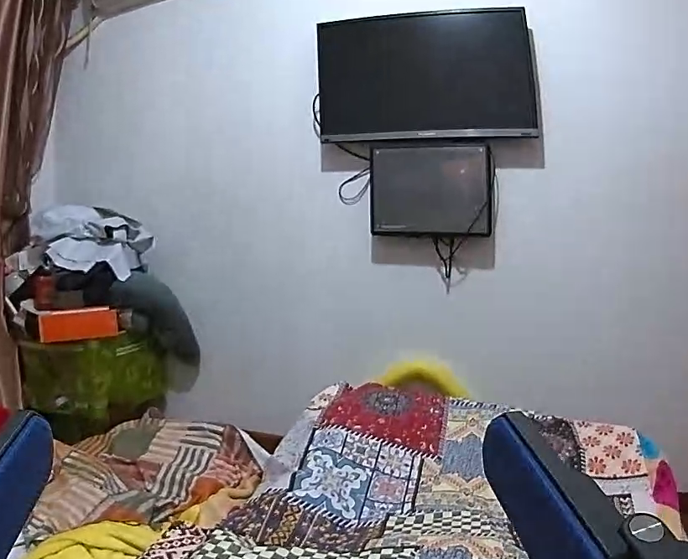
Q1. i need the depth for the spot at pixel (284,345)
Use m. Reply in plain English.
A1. It's roughly 1.90 m from the lens.

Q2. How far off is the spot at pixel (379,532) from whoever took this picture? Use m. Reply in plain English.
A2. It's 0.72 m away.

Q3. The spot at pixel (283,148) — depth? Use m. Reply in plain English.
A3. The camera is 1.82 m from the spot at pixel (283,148).

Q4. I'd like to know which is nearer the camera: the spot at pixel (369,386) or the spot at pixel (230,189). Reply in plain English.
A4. The spot at pixel (369,386).

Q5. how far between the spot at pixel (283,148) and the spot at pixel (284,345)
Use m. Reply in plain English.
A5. Somewhere around 0.72 m.

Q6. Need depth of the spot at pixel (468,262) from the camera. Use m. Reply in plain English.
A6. The spot at pixel (468,262) sits about 1.68 m away.

